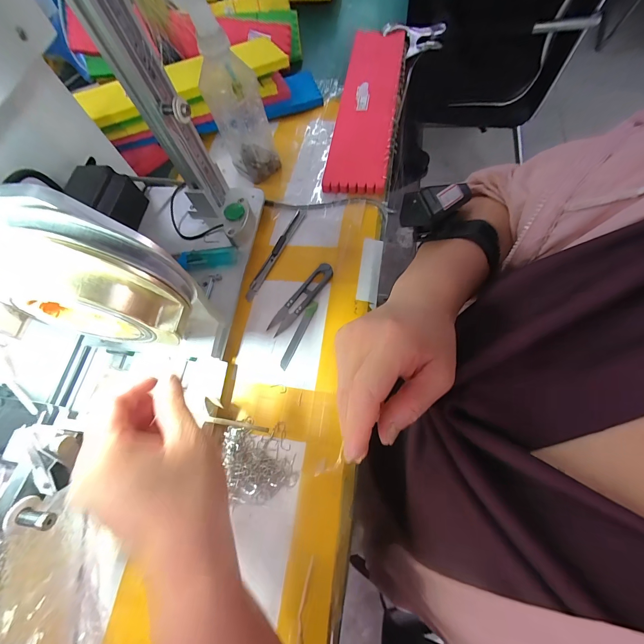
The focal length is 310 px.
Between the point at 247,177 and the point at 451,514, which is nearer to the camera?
the point at 451,514

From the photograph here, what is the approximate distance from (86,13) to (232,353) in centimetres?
29.5

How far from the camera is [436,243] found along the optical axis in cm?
27.9

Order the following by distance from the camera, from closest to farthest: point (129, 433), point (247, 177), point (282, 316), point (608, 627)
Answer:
point (608, 627) < point (129, 433) < point (282, 316) < point (247, 177)

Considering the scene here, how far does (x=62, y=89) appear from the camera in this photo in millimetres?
325

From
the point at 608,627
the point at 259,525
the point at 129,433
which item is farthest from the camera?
the point at 259,525

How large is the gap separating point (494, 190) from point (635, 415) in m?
0.220

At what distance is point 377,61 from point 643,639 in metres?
0.626

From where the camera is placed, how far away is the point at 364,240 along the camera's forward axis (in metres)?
0.374

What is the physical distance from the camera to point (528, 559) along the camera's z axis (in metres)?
0.154

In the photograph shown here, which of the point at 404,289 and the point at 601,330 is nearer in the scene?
the point at 601,330

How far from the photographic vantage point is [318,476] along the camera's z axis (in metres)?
0.279

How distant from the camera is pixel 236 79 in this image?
34.9 cm

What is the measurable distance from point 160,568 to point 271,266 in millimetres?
297

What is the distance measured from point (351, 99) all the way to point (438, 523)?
0.536 meters

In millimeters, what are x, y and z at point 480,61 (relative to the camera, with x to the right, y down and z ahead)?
(379, -625, 747)

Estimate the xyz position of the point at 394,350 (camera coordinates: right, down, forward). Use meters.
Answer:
(0.040, 0.016, 0.173)

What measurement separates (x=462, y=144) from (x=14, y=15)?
3.916 feet

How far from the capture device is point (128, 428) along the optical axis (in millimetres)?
169

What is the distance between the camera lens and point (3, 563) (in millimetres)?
218

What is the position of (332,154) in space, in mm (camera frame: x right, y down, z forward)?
(16, -251, 465)

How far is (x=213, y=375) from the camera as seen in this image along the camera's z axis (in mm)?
312

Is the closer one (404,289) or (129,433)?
(129,433)
